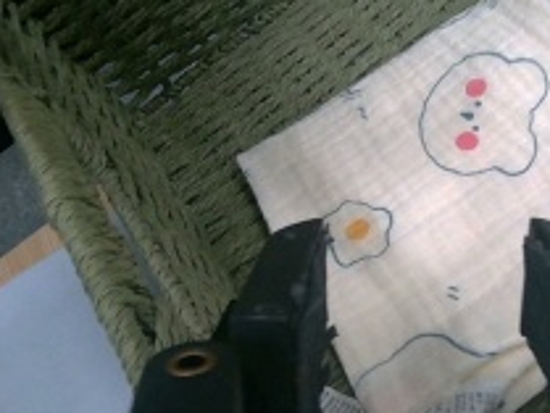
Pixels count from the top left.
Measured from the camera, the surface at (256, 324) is 7.4 centimetres away.
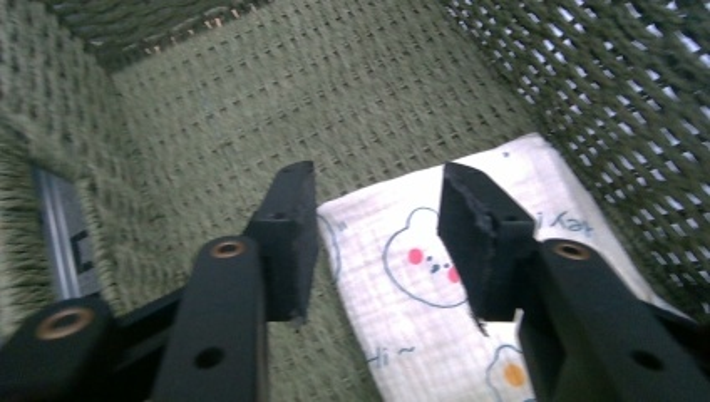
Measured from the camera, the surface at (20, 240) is 12.5 centimetres away.
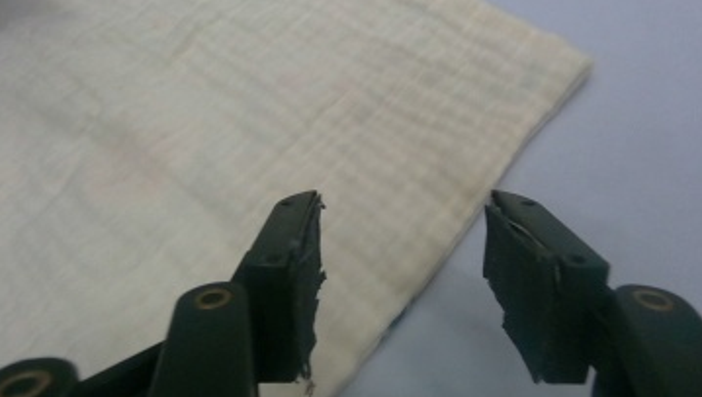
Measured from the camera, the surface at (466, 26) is 17.9 centimetres away.
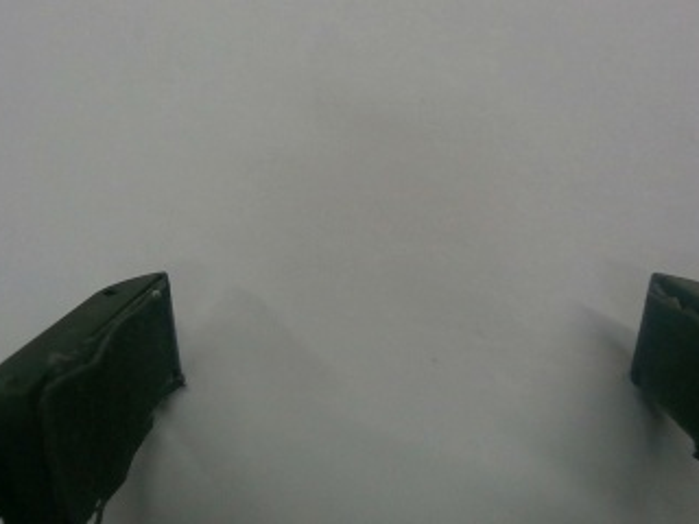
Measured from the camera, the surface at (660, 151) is 12.9 centimetres away.
